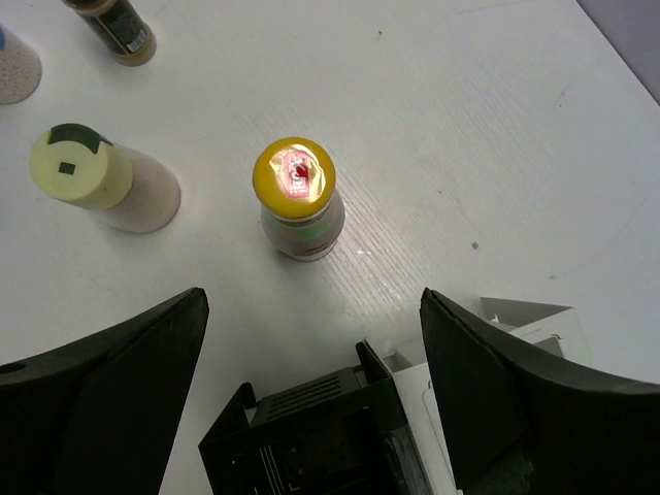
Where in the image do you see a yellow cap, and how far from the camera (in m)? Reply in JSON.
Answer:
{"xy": [296, 177], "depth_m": 0.157}

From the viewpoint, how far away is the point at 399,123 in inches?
14.01

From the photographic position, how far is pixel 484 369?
3.54 inches

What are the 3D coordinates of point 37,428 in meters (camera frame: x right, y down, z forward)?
(-0.046, 0.028, 0.063)

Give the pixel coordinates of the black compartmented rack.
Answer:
(330,433)

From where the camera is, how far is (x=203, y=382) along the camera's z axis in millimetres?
335

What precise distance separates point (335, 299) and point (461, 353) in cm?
24.1

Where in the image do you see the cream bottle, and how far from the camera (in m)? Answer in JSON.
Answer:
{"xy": [98, 175], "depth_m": 0.238}

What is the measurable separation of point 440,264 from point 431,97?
0.15 m

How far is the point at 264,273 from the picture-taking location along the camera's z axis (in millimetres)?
343

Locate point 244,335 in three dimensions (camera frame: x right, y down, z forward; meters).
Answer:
(-0.072, 0.069, 0.339)

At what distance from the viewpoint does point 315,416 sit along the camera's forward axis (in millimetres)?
210

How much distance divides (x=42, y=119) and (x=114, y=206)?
15.6 cm

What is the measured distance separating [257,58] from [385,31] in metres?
0.12

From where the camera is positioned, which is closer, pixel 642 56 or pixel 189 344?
pixel 189 344

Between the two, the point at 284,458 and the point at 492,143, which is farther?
the point at 492,143

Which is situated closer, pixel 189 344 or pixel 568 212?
pixel 189 344

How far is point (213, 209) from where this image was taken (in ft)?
1.13

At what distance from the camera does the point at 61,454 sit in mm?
69

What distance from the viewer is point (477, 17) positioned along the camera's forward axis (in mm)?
365
